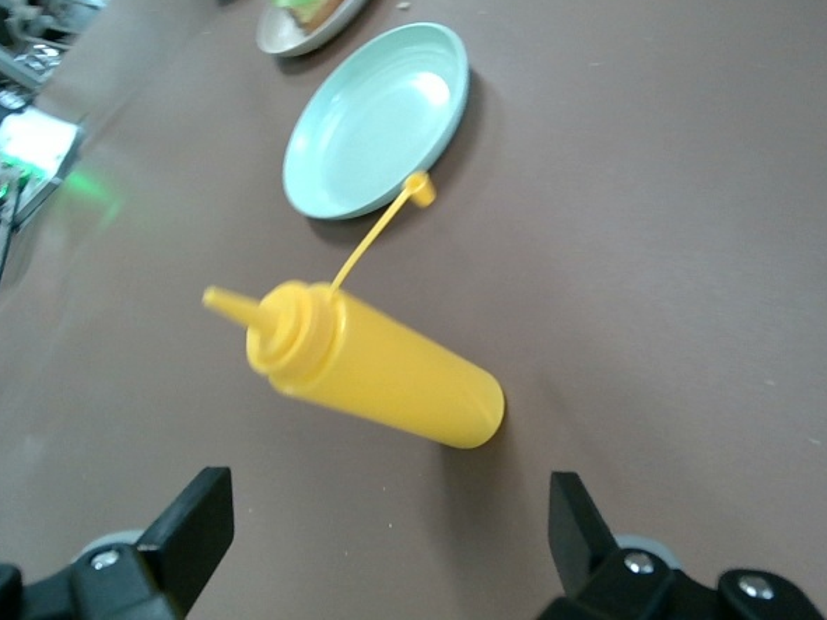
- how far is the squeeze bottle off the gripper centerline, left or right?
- left by 2.8 centimeters
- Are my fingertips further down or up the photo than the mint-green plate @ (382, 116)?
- down
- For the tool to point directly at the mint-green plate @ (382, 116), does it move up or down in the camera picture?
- up
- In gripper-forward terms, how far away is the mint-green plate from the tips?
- approximately 35.1 centimeters
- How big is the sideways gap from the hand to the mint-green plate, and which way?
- left by 3.0 centimeters
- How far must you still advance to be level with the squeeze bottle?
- approximately 4.4 centimeters
